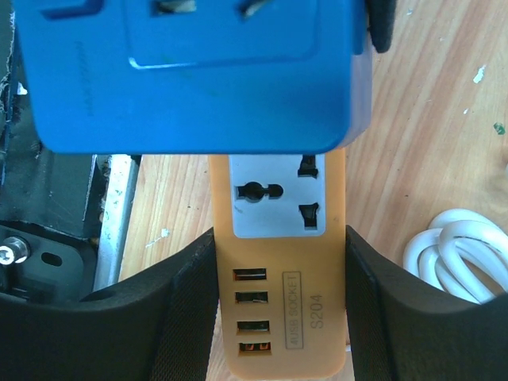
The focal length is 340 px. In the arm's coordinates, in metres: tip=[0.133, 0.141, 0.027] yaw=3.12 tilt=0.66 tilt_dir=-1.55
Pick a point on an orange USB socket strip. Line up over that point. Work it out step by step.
Orange USB socket strip: at (278, 192)
Spot straight below the gripper: (283, 233)
Error right in the picture ≈ 0.000 m
Error up in the picture ≈ 0.023 m
Picture right, in the arm's axes = (cos(yaw), sin(yaw)) = (cos(3.12), sin(3.12)) = (-1.000, 0.022)
Picture up, in the arm's axes = (-sin(yaw), cos(yaw)) = (-0.022, -1.000)
Move = error right × picture right + error up × picture up = 0.000 × (-1.000, 0.022) + 0.023 × (-0.022, -1.000) = (-0.001, -0.023) m
Target = tip + move = (0.133, 0.141) + (-0.001, -0.023) = (0.132, 0.118) m
Length of the move = √((-0.001)² + (-0.023)²) = 0.023 m
Lined up before the move (within 0.02 m)? 0.023 ≥ 0.02, so no
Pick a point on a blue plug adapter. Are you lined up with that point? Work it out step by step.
Blue plug adapter: at (163, 75)
Spot straight below the gripper: (283, 233)
Error right in the picture ≈ -0.014 m
Error up in the picture ≈ 0.057 m
Picture right, in the arm's axes = (cos(yaw), sin(yaw)) = (cos(3.12), sin(3.12)) = (-1.000, 0.022)
Picture up, in the arm's axes = (-sin(yaw), cos(yaw)) = (-0.022, -1.000)
Move = error right × picture right + error up × picture up = -0.014 × (-1.000, 0.022) + 0.057 × (-0.022, -1.000) = (0.013, -0.057) m
Target = tip + move = (0.133, 0.141) + (0.013, -0.057) = (0.146, 0.084) m
Length of the move = √(0.013² + (-0.057)²) = 0.058 m
Lined up (within 0.02 m)? 0.058 ≥ 0.02, so no
